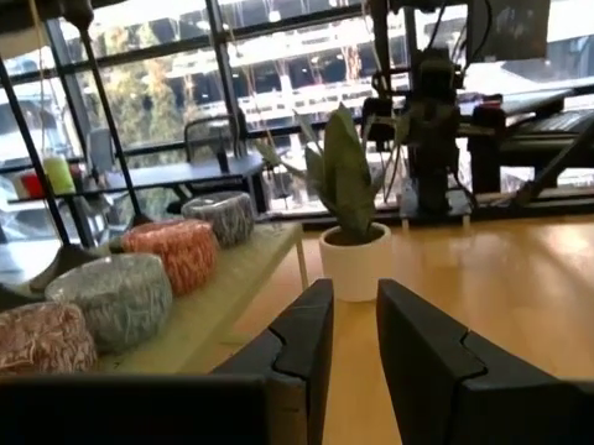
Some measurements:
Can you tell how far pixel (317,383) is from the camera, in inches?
2.7
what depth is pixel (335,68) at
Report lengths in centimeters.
305.8
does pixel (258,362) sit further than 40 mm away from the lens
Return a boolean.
True
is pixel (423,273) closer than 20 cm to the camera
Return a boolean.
False
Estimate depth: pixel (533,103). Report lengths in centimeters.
116.2
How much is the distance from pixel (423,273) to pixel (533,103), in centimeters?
91.7
